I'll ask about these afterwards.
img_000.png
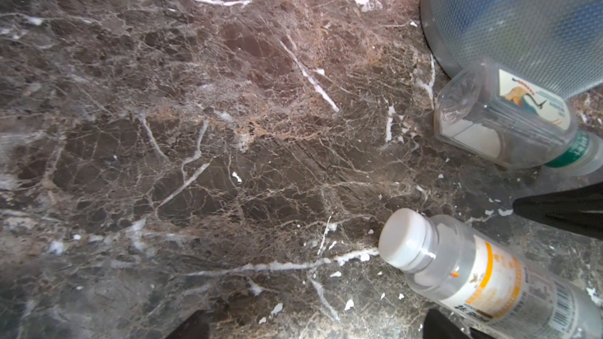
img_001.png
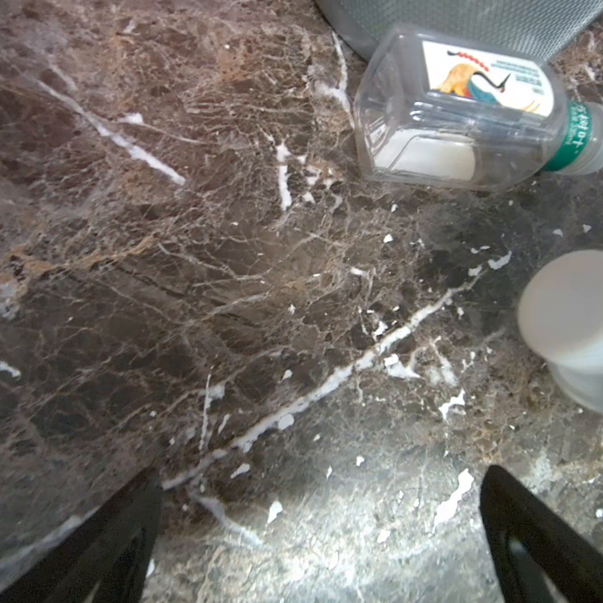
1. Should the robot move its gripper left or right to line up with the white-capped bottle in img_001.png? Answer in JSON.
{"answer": "right"}
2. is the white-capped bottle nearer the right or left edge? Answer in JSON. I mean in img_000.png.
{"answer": "right"}
